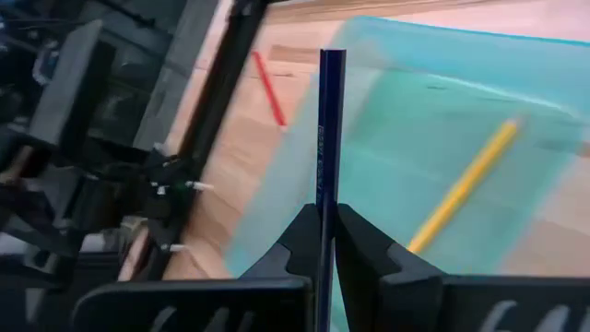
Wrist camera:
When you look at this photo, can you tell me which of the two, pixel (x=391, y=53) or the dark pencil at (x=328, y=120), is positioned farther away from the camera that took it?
pixel (x=391, y=53)
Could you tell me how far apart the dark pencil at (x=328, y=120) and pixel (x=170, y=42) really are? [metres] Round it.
3.64 metres
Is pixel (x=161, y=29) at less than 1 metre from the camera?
no
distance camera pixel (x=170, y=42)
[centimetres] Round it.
319 centimetres
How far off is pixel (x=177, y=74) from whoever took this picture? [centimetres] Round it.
288 centimetres
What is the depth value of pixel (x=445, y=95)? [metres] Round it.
0.25 metres
